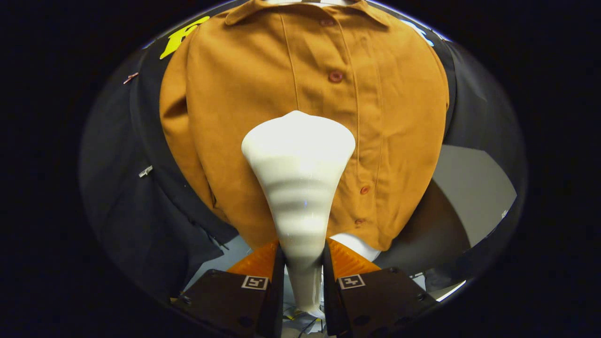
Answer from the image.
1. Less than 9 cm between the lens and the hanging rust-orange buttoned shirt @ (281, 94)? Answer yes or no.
No
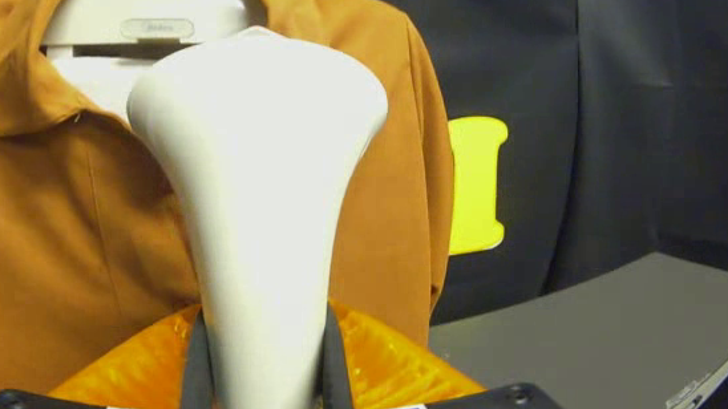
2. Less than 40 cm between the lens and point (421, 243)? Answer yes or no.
Yes
